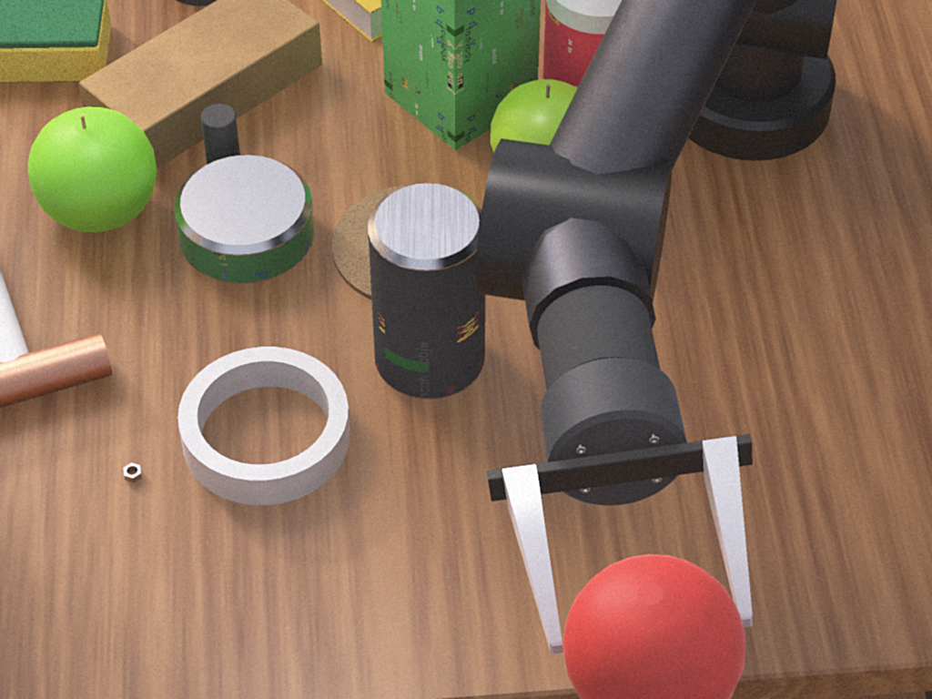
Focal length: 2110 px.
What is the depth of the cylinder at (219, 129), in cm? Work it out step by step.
Actual size ≈ 3.5 cm
Edge pixels: (216, 104), (223, 158)
Apparent size = sqrt((223 - 216)^2 + (158 - 104)^2) = 54 px
Depth = focal length * actual size / apparent size = 2110 * 3.5 / 54 = 136.8 cm
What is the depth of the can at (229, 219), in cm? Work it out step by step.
Actual size ≈ 8.4 cm
Edge pixels: (176, 219), (313, 219)
Apparent size = 313 - 176 = 137 px
Depth = focal length * actual size / apparent size = 2110 * 8.4 / 137 = 129.4 cm
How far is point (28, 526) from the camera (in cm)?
119.0
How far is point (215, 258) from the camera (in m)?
1.288
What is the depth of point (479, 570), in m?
1.171
